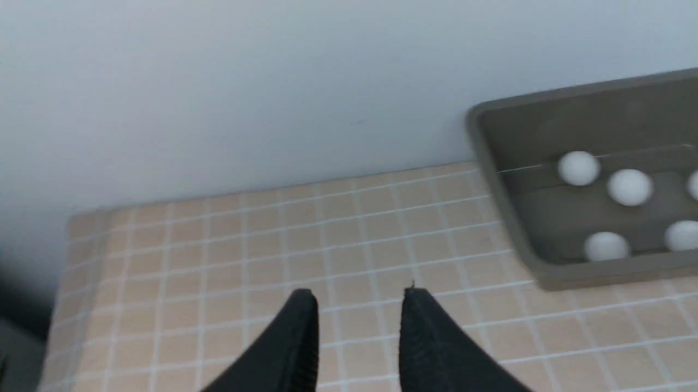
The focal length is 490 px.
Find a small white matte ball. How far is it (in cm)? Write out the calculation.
Location: (607, 246)
Edge pixels: (584, 248), (627, 243)
Size in pixels = √((627 - 584)² + (248 - 243)²) = 43 px
True size ≈ 4.0 cm
Depth = focal length · true size / size in pixels = 490 · 4.0 / 43 = 45.6 cm
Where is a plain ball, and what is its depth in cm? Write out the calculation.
Location: (578, 165)
Edge pixels: (579, 151), (579, 185)
Size in pixels = 185 - 151 = 34 px
True size ≈ 3.9 cm
Depth = focal length · true size / size in pixels = 490 · 3.9 / 34 = 56.2 cm
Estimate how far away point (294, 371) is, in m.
0.081
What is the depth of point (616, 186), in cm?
53.0
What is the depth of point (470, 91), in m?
0.550
